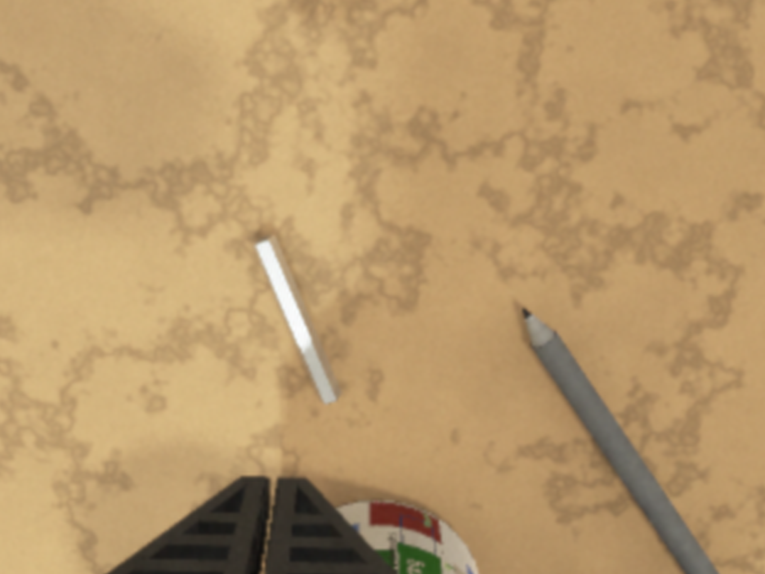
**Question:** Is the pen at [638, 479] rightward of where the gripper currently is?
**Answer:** Yes.

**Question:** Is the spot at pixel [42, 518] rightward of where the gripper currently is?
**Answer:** No.

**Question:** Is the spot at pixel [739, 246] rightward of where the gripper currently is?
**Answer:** Yes.

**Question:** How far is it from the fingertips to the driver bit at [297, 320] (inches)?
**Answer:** About 4 in.

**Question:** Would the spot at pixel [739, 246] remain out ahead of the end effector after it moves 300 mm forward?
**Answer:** No.

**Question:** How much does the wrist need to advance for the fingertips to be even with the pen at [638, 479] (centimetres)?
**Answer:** About 11 cm.

